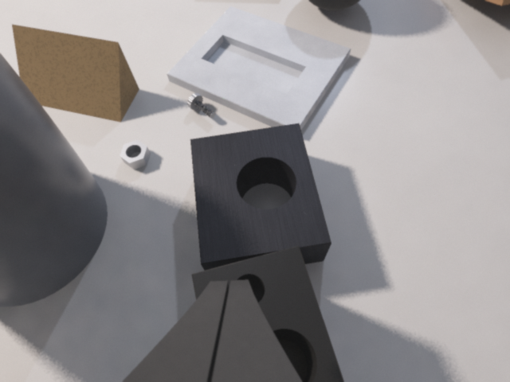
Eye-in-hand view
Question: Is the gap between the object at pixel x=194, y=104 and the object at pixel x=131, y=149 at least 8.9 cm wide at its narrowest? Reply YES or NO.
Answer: NO

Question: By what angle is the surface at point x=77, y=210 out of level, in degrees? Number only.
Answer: 87

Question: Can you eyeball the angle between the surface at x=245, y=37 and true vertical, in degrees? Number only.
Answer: 90

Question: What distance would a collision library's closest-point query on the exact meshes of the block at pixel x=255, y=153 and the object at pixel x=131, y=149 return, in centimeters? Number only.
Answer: 3.5

